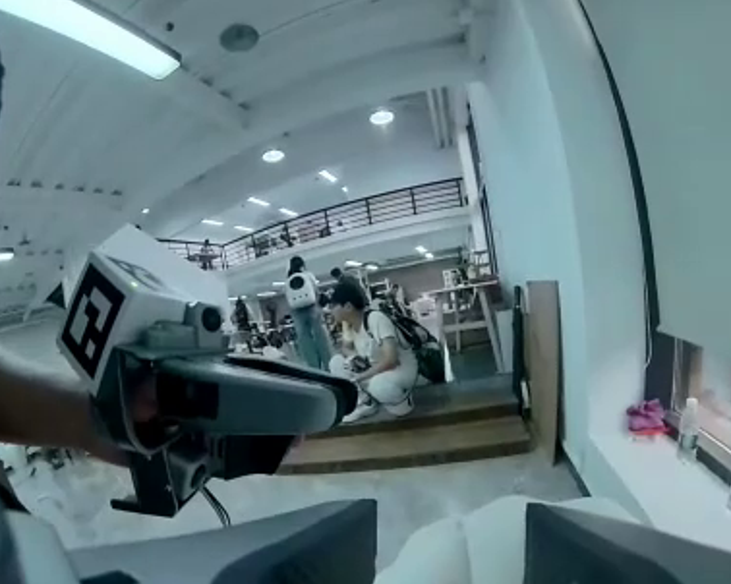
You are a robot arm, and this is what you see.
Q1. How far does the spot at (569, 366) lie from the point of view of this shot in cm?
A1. 107.2 cm.

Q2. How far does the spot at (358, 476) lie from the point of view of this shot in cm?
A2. 173.7 cm.

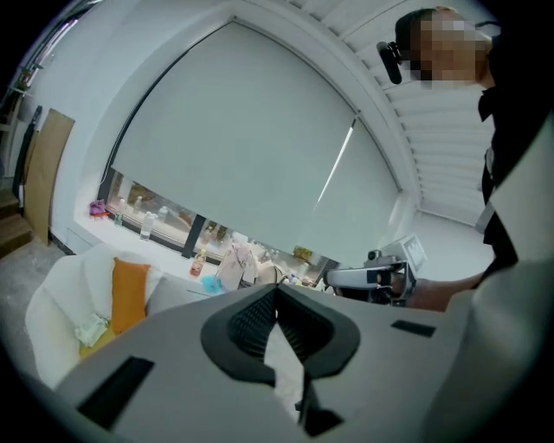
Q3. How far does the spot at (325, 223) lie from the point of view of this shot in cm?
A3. 132.6 cm.

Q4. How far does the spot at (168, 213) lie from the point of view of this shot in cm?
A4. 103.1 cm.

